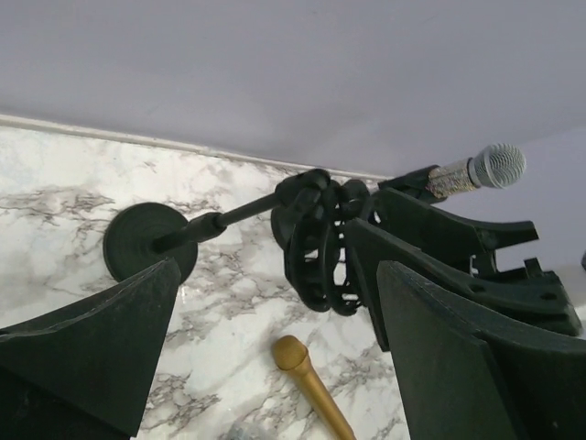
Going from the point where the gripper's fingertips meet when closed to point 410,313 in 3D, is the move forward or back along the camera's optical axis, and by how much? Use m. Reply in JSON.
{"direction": "back", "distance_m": 0.039}

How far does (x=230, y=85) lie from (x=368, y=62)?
14.5cm

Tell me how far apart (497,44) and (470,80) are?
6.9 centimetres

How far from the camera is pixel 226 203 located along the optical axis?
0.519 meters

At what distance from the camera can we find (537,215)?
720mm

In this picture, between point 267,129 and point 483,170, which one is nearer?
point 483,170

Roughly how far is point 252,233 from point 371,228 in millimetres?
345

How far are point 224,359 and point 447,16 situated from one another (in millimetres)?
455

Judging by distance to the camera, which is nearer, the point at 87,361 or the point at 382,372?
the point at 87,361

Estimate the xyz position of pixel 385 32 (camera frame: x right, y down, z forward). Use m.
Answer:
(0.082, -0.173, 0.322)

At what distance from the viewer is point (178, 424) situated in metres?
0.414

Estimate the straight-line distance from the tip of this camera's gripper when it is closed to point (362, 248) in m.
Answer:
0.083

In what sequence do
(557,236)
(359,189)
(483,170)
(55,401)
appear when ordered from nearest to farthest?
(55,401)
(359,189)
(483,170)
(557,236)

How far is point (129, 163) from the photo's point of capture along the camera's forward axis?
1.413 ft

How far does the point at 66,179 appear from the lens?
1.244 ft

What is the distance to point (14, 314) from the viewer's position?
33.0 centimetres

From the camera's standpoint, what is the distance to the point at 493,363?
0.213 ft

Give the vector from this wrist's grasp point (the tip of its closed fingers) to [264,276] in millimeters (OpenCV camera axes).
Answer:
(-41, 60, 394)

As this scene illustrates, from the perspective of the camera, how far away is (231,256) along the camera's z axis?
50.8cm

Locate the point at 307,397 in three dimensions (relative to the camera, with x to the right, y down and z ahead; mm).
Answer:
(17, 257, 532)

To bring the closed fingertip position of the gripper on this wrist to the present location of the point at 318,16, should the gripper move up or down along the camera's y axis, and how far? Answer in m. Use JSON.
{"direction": "up", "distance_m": 0.188}

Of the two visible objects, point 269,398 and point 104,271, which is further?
point 269,398

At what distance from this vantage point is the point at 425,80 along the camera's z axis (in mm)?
418

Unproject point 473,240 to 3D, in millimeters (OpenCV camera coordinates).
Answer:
(136, 12, 272)

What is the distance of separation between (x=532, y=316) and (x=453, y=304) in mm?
113

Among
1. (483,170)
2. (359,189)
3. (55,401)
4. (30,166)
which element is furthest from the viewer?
(483,170)

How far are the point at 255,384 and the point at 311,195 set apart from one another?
1.209 feet
